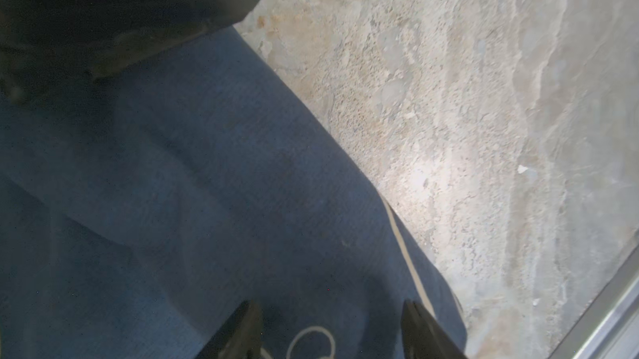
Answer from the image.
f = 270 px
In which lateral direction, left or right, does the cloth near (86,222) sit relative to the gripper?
Hmm, left.

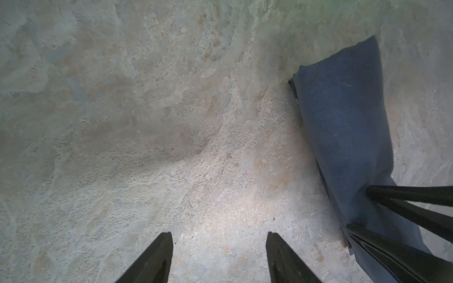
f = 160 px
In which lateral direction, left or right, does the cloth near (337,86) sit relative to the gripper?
Hmm, right.

